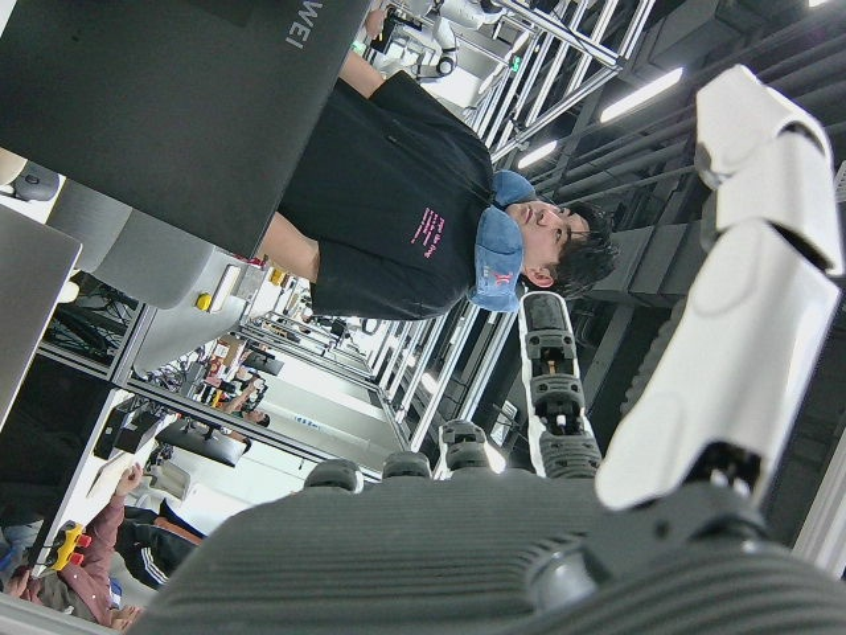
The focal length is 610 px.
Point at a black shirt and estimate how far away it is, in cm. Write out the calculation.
Location: (389, 188)
Endpoints: (376, 316), (393, 78)
Apparent size = √((393 − 376)² + (316 − 78)²) = 239 px
Physical size ≈ 49.6 cm
Depth = focal length × physical size / apparent size = 610 × 49.6 / 239 = 126.6 cm
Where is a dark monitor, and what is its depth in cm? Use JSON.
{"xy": [177, 106], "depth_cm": 60.4}
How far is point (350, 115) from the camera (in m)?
1.206
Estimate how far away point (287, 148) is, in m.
0.616
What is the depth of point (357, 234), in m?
1.214
